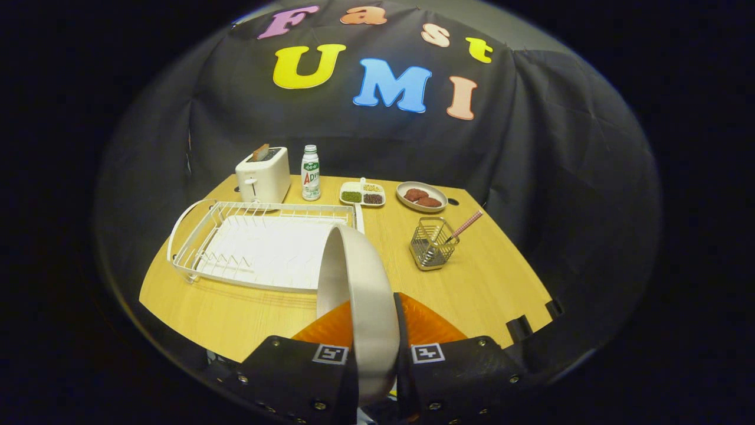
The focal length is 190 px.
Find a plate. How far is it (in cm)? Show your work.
Position in the image: (410, 185)
Edge pixels: (396, 190), (447, 203)
Apparent size = √((447 - 396)² + (203 - 190)²) = 53 px
Physical size ≈ 19.1 cm
Depth = focal length × physical size / apparent size = 190 × 19.1 / 53 = 68.5 cm
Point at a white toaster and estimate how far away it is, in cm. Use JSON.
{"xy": [263, 175], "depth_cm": 43.5}
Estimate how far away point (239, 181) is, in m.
0.419
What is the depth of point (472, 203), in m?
0.708
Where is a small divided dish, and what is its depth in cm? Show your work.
Position in the image: (360, 192)
Edge pixels: (340, 188), (384, 194)
Apparent size = √((384 - 340)² + (194 - 188)²) = 44 px
Physical size ≈ 15.9 cm
Depth = focal length × physical size / apparent size = 190 × 15.9 / 44 = 68.7 cm
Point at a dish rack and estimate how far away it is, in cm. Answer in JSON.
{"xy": [252, 247], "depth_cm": 38.0}
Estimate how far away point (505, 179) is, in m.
0.900
